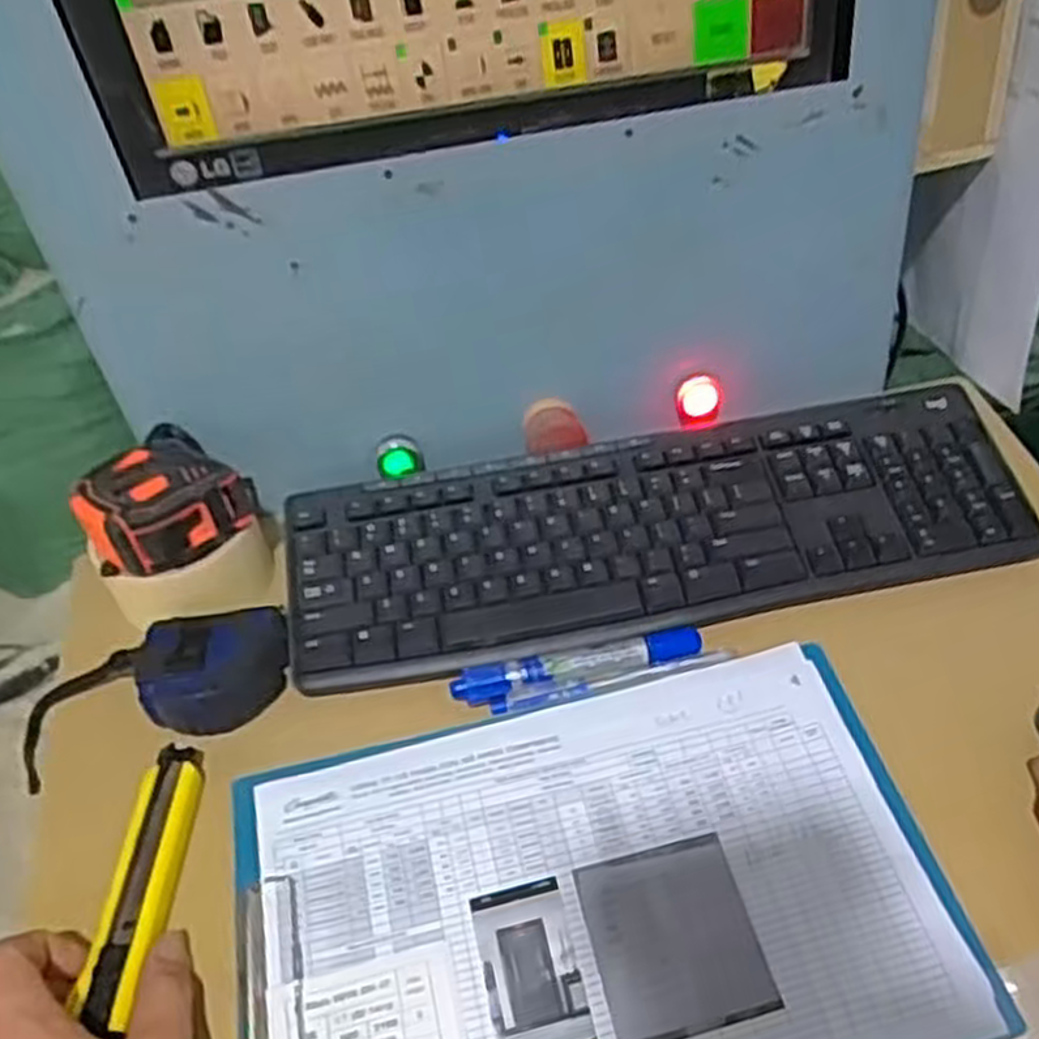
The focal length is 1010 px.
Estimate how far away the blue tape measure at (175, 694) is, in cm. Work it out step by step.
Opposite edges: (25, 731), (289, 646)
Real span: about 14.8 cm
Span in the image = sqrt((289 - 25)^2 + (731 - 646)^2) = 277 px
Depth = focal length * real span / span in the image = 1010 * 14.8 / 277 = 54.0 cm
